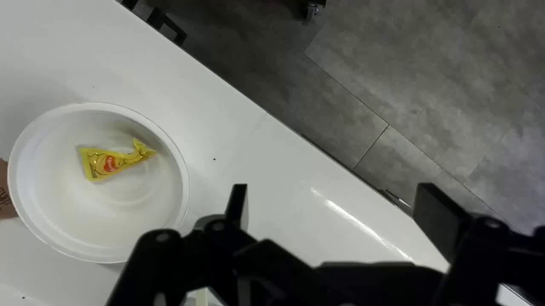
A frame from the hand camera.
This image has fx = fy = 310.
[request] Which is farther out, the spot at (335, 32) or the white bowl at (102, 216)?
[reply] The spot at (335, 32).
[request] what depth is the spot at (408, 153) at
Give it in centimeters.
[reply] 130.3cm.
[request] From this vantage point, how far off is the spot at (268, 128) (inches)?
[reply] 13.6in.
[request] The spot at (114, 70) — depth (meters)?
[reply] 0.312m.
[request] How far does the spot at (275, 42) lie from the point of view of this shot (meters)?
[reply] 1.145m.
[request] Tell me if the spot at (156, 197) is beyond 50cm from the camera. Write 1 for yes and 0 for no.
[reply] 0
